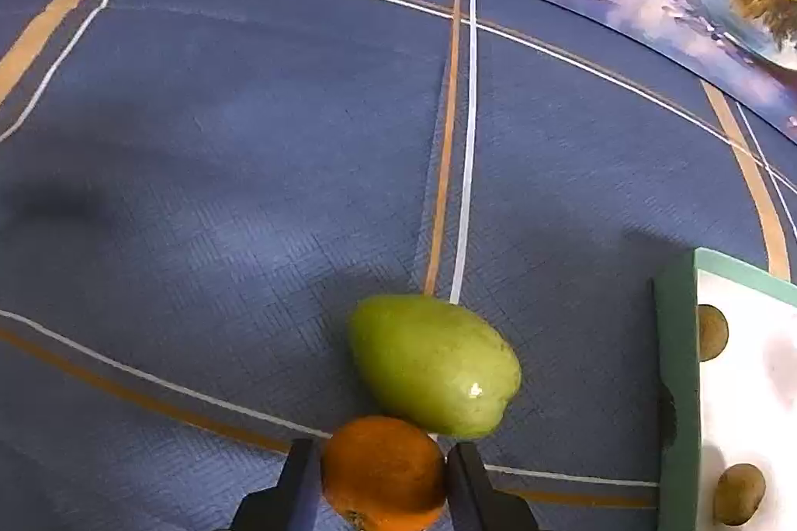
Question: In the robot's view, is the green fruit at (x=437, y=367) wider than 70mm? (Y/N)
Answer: N

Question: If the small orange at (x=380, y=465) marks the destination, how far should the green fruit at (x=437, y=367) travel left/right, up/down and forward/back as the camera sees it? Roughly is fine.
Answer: 15mm to the left, 24mm down, 9mm back

